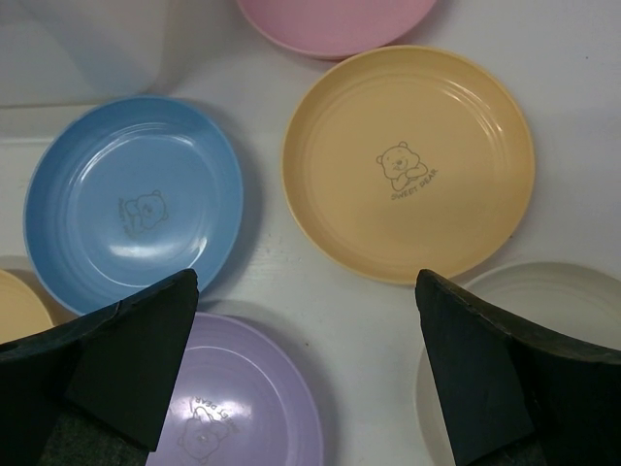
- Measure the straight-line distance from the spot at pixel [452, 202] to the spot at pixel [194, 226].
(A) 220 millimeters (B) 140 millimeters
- A
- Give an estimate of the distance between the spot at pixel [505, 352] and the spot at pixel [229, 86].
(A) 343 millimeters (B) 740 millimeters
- A
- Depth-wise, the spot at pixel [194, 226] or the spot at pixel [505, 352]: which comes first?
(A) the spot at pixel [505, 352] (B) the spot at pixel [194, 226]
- A
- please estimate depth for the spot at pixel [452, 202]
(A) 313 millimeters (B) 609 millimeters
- A
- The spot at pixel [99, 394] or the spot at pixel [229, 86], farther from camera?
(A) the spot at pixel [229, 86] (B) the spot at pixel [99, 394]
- A
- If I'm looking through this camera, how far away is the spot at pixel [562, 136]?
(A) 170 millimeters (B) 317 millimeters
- B
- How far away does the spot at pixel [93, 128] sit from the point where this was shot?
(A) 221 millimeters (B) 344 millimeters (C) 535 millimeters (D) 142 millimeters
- B
